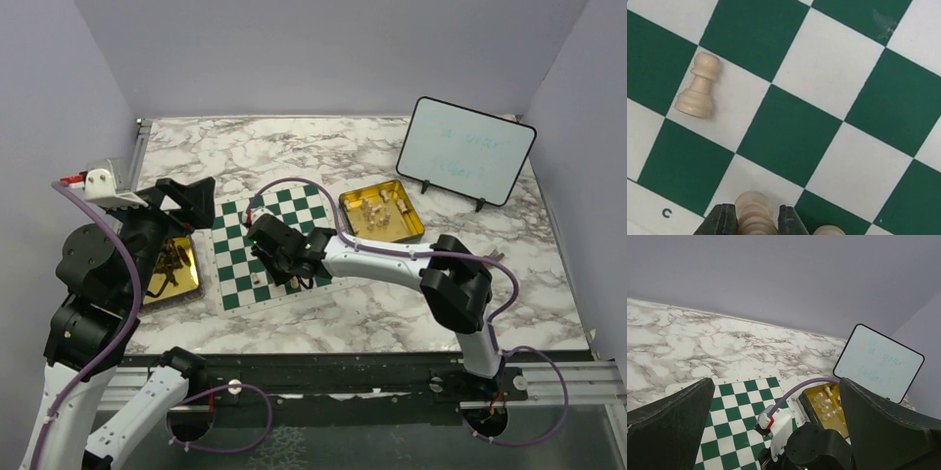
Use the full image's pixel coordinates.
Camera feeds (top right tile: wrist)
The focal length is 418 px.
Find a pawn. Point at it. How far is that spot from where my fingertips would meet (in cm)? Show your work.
Where the fingertips would meet: pixel (758, 214), depth ≈ 14.9 cm
Pawn: pixel (700, 85), depth ≈ 18.9 cm
Ahead = object depth − fingertip depth = 18.9 − 14.9 = 4.0 cm
Right of the fingertips ≈ -2.7 cm
Down from the fingertips ≈ -5.4 cm
Straight-line distance = √(ahead² + right² + down²) = √(4.0² + (-2.7)² + (-5.4)²) = 7.2 cm
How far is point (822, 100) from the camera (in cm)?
18.9
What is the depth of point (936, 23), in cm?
17.6
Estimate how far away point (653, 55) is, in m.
0.190
